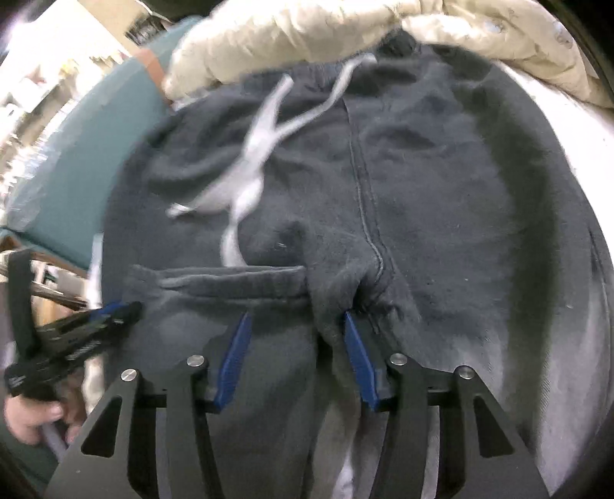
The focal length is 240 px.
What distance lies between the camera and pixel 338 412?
10.3 cm

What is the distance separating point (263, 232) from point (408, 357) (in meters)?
0.116

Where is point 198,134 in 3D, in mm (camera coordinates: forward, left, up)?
(211, 105, 127)

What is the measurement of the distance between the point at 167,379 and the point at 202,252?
0.119 metres

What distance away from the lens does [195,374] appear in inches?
2.65

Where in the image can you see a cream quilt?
(289, 34)

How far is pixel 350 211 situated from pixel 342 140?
0.070 m

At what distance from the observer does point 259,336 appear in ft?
0.433

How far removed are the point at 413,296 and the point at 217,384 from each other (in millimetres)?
105

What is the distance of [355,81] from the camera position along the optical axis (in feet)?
0.606

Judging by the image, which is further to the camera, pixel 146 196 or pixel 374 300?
pixel 146 196

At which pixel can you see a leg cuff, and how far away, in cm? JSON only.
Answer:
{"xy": [229, 280], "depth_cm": 14.4}

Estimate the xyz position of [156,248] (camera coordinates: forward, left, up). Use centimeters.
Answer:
(18.5, 12.7, 0.6)

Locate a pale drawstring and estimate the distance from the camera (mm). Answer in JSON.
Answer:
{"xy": [257, 153], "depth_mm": 186}

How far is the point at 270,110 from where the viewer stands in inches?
7.75

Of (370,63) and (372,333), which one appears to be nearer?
(372,333)

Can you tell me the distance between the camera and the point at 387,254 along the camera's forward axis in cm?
12.5

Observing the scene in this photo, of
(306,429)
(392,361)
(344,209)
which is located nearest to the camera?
(392,361)

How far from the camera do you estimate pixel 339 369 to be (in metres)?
0.110

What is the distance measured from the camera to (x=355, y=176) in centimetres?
15.6
